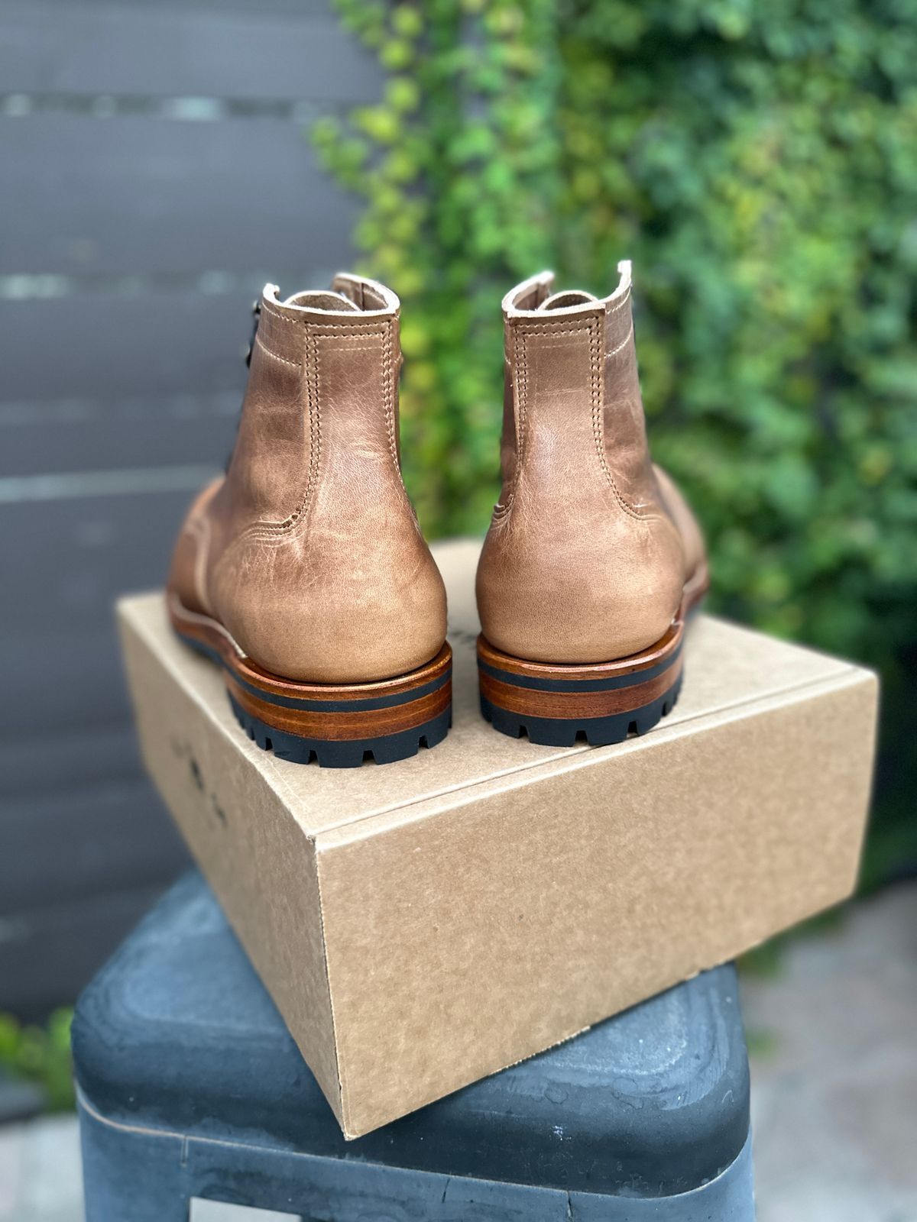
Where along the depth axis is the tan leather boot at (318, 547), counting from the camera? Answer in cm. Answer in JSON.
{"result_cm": 48.0}
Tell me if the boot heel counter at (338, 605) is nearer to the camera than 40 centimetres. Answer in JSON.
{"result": false}
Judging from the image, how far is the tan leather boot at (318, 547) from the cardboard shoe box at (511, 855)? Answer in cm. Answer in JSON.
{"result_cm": 13.6}
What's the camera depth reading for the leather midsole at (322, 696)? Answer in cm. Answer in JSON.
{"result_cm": 48.6}
